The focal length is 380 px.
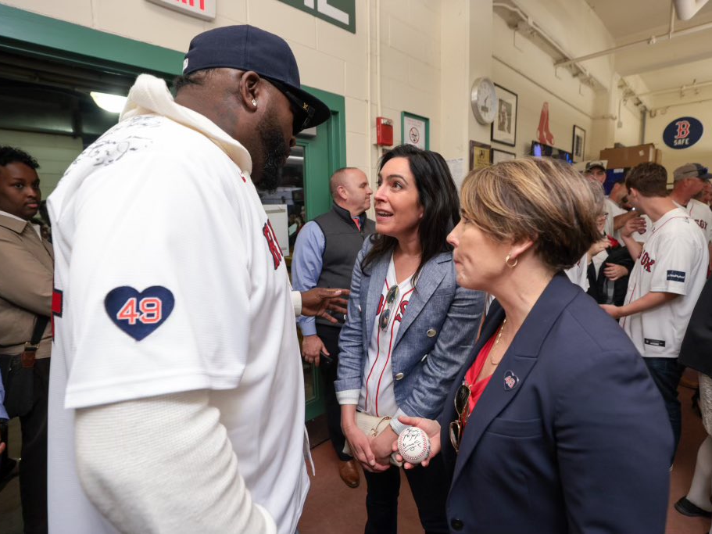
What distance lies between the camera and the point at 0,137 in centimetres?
333

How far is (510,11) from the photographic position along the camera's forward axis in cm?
402

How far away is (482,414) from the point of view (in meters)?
0.80

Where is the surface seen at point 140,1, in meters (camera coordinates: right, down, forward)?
(-0.90, -1.11, 1.59)

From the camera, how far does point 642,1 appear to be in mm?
5173

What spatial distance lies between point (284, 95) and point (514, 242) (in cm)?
62

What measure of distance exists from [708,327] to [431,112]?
8.05 feet

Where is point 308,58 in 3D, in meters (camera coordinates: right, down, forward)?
(-0.28, -1.25, 2.26)

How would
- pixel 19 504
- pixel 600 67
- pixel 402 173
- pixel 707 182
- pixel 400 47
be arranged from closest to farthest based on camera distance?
pixel 402 173 < pixel 19 504 < pixel 400 47 < pixel 707 182 < pixel 600 67

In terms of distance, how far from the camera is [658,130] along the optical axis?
8649 millimetres

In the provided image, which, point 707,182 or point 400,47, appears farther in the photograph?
point 707,182

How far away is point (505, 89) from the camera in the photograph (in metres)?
4.15

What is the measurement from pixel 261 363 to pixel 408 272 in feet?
2.62

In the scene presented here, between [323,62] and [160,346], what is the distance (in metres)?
2.33

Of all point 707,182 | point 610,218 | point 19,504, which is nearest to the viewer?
point 19,504

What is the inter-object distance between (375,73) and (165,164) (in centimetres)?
248

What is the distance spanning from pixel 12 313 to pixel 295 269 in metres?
1.28

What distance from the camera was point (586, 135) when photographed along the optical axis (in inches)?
269

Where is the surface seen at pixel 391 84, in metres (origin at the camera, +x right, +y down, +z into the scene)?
(0.27, -1.36, 2.81)

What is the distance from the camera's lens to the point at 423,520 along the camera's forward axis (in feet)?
4.15

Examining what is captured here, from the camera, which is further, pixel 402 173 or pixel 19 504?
pixel 19 504

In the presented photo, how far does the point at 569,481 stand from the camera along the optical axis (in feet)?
2.27
